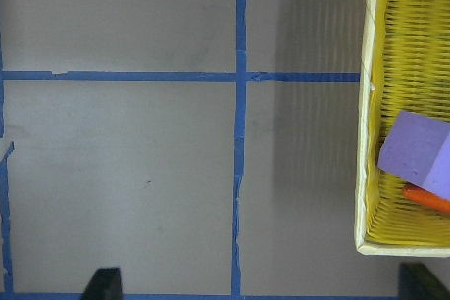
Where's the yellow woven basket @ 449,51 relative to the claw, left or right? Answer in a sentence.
Measured against the claw, the yellow woven basket @ 449,51 lies right.
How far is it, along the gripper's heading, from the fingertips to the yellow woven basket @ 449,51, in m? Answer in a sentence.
Moving straight along its axis, the tool tip reaches the level of the yellow woven basket @ 449,51 after 0.295 m.
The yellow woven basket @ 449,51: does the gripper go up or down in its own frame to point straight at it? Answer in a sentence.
For pointing at the yellow woven basket @ 449,51, the required vertical shift in the tool frame is up.
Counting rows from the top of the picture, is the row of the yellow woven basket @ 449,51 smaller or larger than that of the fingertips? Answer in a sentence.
The row number is smaller for the yellow woven basket @ 449,51.
